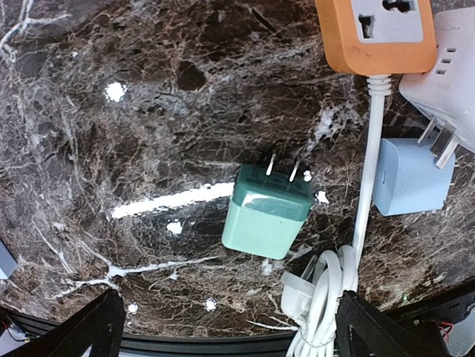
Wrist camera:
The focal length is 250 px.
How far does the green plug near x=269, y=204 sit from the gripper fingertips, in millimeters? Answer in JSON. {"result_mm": 55}
